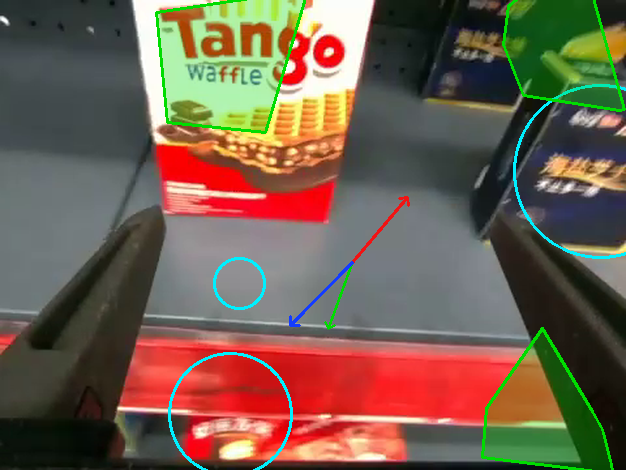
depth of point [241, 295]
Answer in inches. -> 8.7 in
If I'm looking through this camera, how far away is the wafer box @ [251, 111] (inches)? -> 8.2 in
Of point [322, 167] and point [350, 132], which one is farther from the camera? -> point [350, 132]
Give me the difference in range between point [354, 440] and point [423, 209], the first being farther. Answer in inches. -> 7.0 in
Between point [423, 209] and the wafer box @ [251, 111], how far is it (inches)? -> 5.5 in
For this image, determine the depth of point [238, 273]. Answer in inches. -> 9.1 in
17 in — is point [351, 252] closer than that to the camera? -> yes
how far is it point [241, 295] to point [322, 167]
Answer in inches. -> 3.2 in
